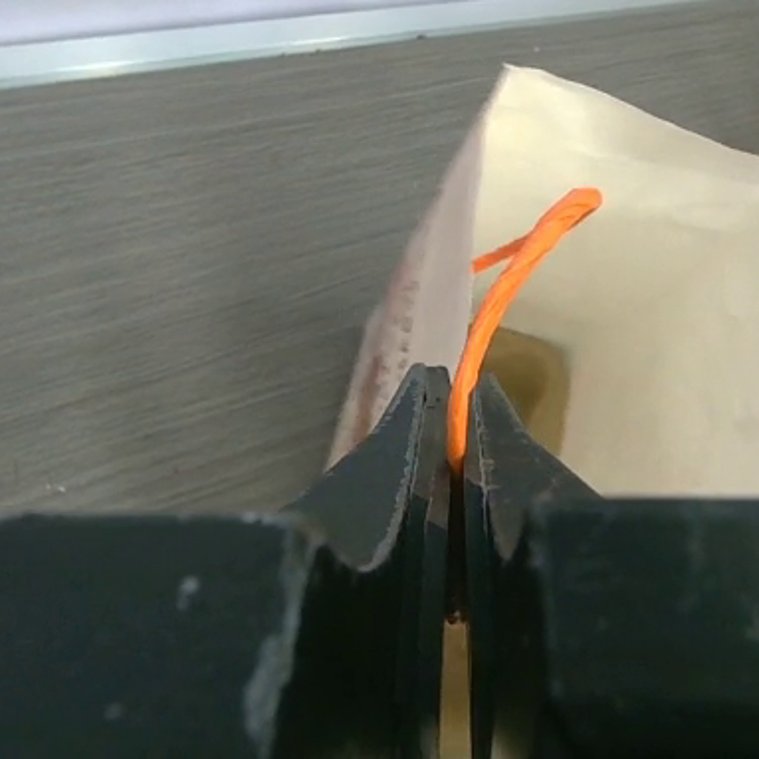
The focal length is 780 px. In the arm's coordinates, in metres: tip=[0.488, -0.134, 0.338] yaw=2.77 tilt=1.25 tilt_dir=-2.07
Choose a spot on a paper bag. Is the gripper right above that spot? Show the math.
Paper bag: pixel (690, 304)
Spot straight below the gripper: (256, 509)
Offset right in the image ≈ 0.131 m
Offset up in the image ≈ 0.062 m
Image right, in the arm's axes = (cos(yaw), sin(yaw)) = (cos(2.77), sin(2.77)) = (-0.932, 0.363)
Image up, in the arm's axes = (-sin(yaw), cos(yaw)) = (-0.363, -0.932)
Move = offset right × image right + offset up × image up = 0.131 × (-0.932, 0.363) + 0.062 × (-0.363, -0.932) = (-0.145, -0.010) m
Target = tip + move = (0.488, -0.134) + (-0.145, -0.010) = (0.343, -0.144) m
Distance to move = √((-0.145)² + (-0.010)²) = 0.145 m
Lined up (within 0.02 m)? 0.145 ≥ 0.02, so no
